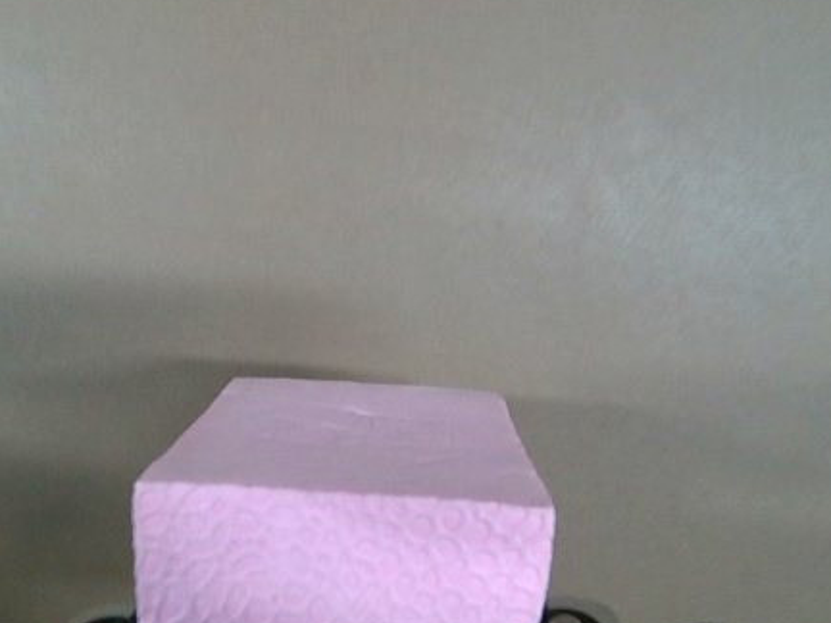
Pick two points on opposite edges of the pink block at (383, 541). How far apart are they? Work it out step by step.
Actual size: about 5.9 cm
Edges: (133, 519), (551, 557)
Size in pixels = sqrt((551 - 133)^2 + (557 - 519)^2) = 420 px
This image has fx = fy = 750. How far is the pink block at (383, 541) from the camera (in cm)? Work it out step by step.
Distance = focal length * actual size / size in pixels = 750 * 5.9 / 420 = 10.5 cm
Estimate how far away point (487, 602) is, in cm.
10.6
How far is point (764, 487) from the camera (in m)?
0.243
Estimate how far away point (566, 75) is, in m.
0.237
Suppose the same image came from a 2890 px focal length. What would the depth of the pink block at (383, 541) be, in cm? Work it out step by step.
Distance = focal length * actual size / size in pixels = 2890 * 5.9 / 420 = 40.6 cm
